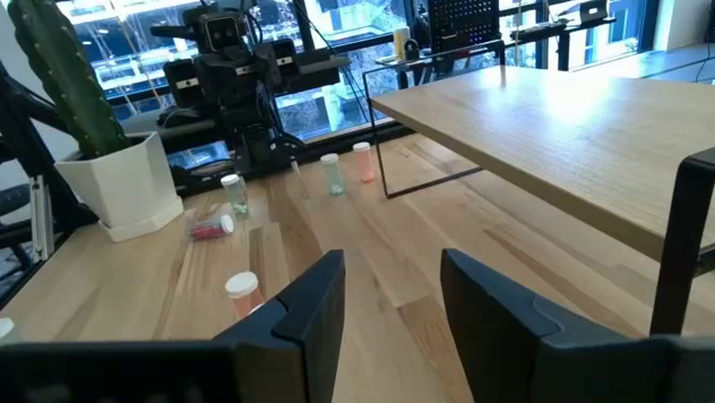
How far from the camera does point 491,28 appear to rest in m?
2.239

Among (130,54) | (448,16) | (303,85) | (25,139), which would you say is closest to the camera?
(25,139)

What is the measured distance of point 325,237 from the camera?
471mm

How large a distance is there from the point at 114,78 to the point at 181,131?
310.0cm

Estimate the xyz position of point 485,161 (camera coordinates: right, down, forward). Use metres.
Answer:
(0.087, -0.027, 0.245)

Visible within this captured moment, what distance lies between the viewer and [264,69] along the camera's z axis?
55.0 centimetres

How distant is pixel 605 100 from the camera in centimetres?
29.1

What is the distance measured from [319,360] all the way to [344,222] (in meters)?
0.424

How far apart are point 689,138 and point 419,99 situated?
25.8 centimetres

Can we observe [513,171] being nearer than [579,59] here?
Yes

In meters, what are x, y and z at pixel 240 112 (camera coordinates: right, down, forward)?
(-0.213, -0.162, 0.668)

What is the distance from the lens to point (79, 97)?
1.654 ft

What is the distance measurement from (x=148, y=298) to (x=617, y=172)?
1.520ft

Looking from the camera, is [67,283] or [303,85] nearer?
[67,283]

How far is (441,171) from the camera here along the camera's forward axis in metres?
0.578

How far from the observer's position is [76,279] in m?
0.500

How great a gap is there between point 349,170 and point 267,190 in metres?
0.150

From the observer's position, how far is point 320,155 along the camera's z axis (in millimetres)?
752

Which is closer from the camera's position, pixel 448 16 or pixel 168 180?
pixel 168 180

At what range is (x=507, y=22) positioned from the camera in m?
2.751

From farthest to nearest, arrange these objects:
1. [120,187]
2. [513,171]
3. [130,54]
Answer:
[130,54] > [120,187] > [513,171]

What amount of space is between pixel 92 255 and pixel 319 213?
14.03 inches

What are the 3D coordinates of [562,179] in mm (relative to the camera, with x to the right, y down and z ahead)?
(110, -12, 192)
